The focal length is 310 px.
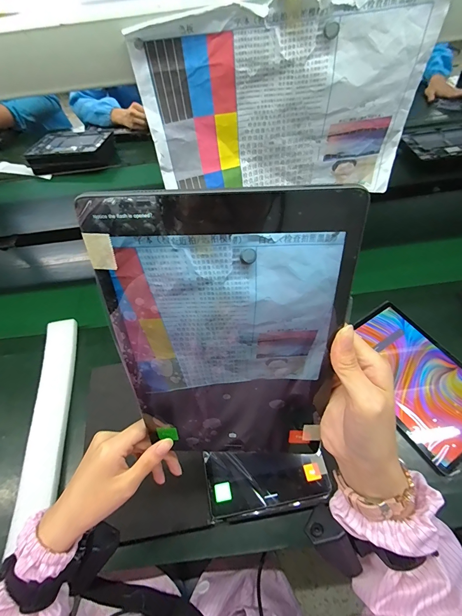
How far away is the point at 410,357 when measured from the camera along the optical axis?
0.57 meters

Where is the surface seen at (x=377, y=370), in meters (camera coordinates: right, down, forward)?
(0.106, 0.045, 0.223)

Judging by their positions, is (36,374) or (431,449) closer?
(431,449)

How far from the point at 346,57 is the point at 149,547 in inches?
25.58

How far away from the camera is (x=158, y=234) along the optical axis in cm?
19.1

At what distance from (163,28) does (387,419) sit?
1.233ft

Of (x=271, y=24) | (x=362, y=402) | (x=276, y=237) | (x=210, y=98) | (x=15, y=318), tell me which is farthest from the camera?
(x=15, y=318)

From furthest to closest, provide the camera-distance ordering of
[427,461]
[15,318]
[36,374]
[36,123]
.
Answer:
1. [36,123]
2. [15,318]
3. [36,374]
4. [427,461]

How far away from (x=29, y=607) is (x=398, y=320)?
2.145 ft

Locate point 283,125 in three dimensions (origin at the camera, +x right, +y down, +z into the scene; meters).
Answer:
(0.060, -0.211, 0.359)

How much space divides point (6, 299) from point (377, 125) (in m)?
0.81

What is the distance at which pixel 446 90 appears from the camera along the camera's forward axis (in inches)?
43.44

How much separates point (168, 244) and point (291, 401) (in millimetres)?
365

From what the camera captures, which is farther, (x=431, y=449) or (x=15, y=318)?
(x=15, y=318)

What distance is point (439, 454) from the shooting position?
477mm

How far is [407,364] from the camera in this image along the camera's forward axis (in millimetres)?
562

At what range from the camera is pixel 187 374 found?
0.26 meters

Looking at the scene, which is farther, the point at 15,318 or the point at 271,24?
the point at 15,318

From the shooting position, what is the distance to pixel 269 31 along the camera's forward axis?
28.5 centimetres

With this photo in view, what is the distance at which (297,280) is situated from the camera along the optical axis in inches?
7.91

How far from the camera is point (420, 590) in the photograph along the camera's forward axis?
0.837 feet

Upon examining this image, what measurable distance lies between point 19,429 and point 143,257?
1.633ft

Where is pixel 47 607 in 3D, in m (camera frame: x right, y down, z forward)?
(-0.170, 0.278, 0.287)
